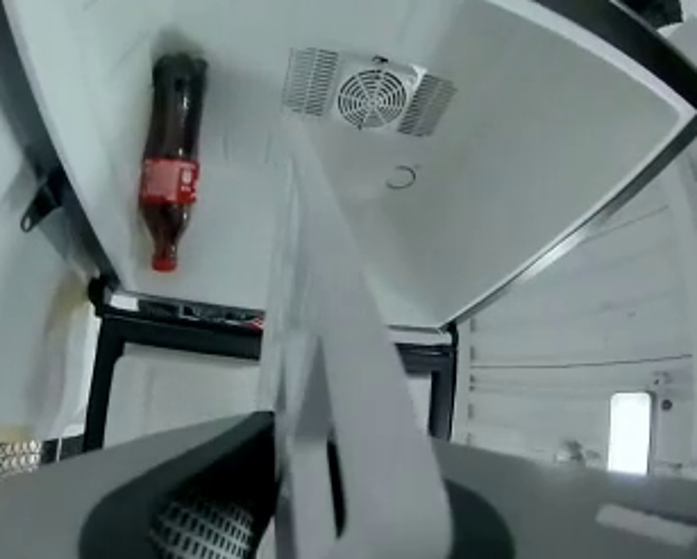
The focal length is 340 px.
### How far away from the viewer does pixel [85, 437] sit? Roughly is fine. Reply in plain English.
Looking through the camera, pixel [85, 437] is about 31 cm away.

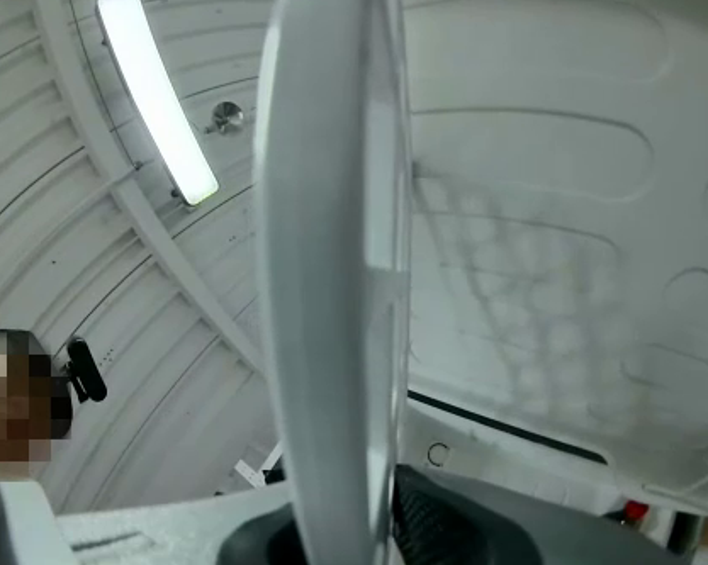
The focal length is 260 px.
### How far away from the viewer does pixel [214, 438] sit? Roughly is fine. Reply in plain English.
Looking through the camera, pixel [214, 438] is about 170 cm away.

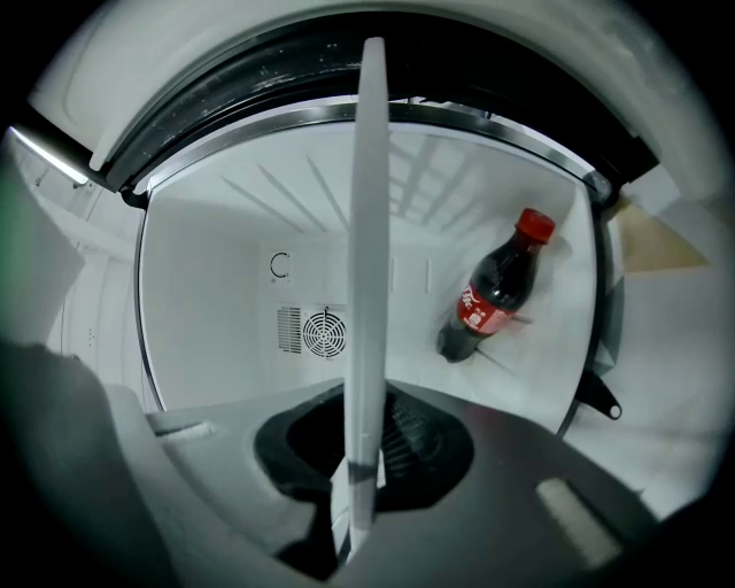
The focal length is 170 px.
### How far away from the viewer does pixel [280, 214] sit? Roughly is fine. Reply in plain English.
Looking through the camera, pixel [280, 214] is about 19 cm away.

